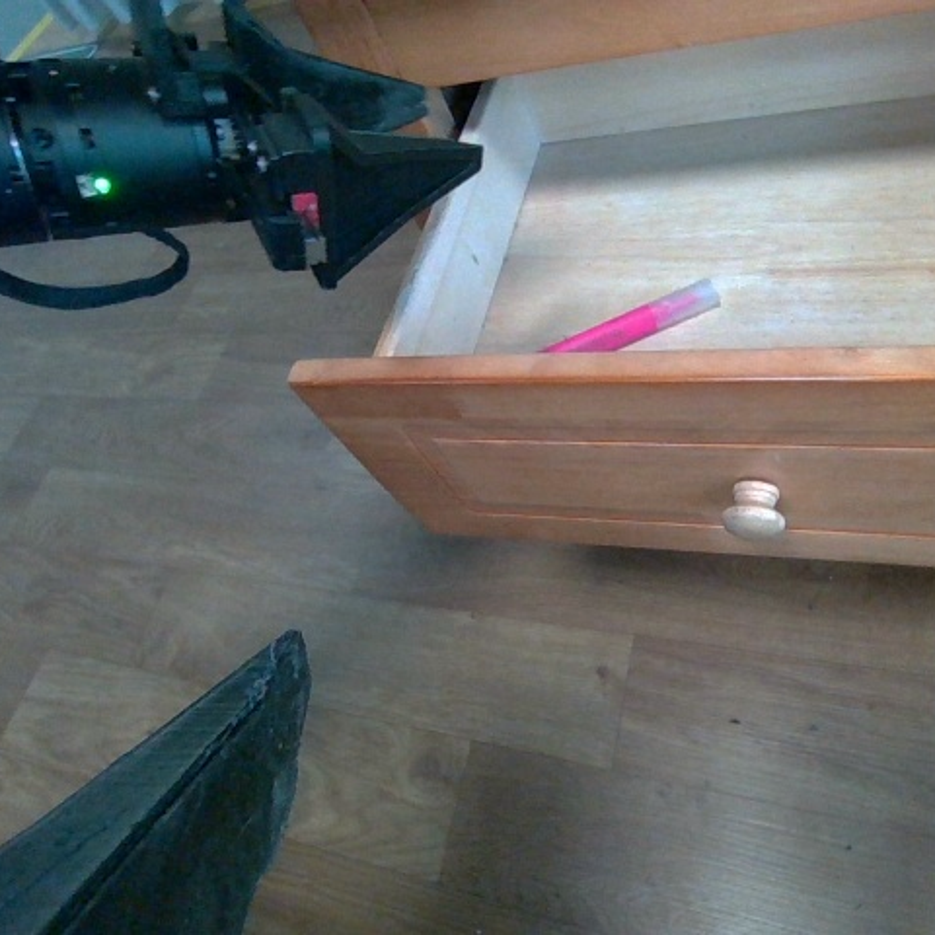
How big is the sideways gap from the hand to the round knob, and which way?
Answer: right by 69 millimetres
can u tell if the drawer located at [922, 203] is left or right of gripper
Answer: right
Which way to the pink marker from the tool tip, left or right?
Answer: right
